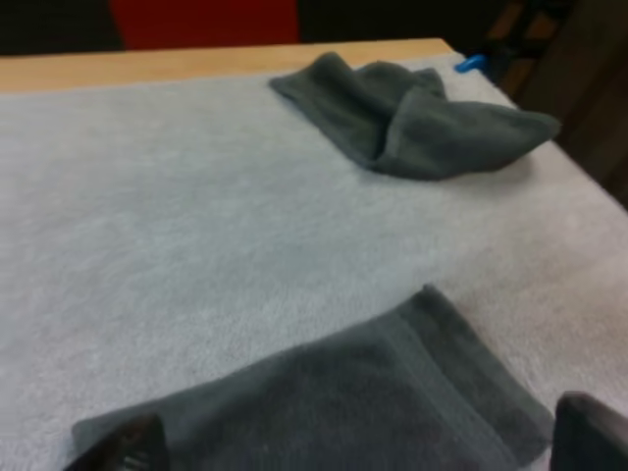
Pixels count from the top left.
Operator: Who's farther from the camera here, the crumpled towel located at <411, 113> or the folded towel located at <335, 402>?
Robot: Of the pair the crumpled towel located at <411, 113> and the folded towel located at <335, 402>, the one farther out is the crumpled towel.
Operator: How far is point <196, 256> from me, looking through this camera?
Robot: The range from the camera to point <196, 256> is 416 mm.
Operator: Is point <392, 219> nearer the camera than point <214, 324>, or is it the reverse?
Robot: Of point <392, 219> and point <214, 324>, the shallower in depth is point <214, 324>.
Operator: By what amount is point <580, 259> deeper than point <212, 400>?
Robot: Behind point <212, 400>, at a greater camera distance, sits point <580, 259>, by 193 mm.
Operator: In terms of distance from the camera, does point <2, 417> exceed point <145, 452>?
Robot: Yes.
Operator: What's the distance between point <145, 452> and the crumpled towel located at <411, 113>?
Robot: From point <145, 452> to the crumpled towel located at <411, 113> it is 501 mm.
